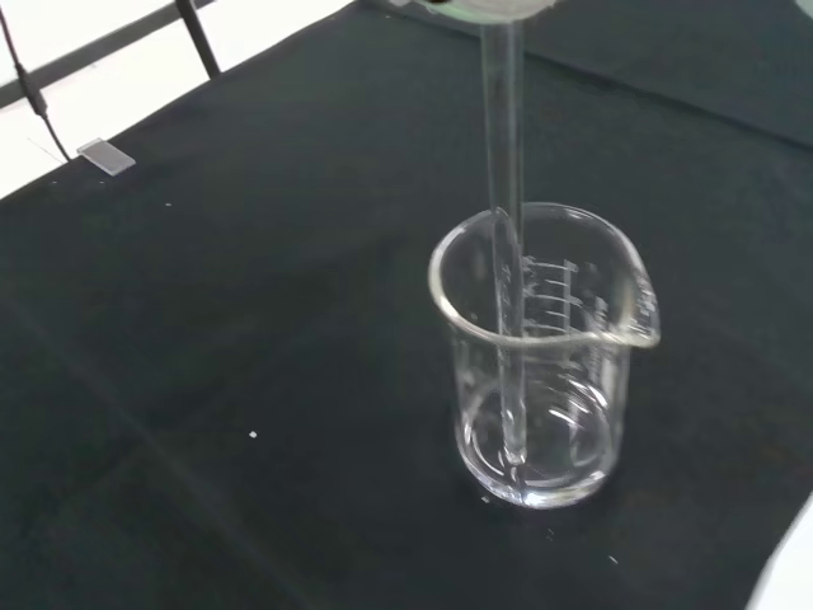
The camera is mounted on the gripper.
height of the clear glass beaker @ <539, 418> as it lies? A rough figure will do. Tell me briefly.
The clear glass beaker @ <539, 418> stands 10 cm high.
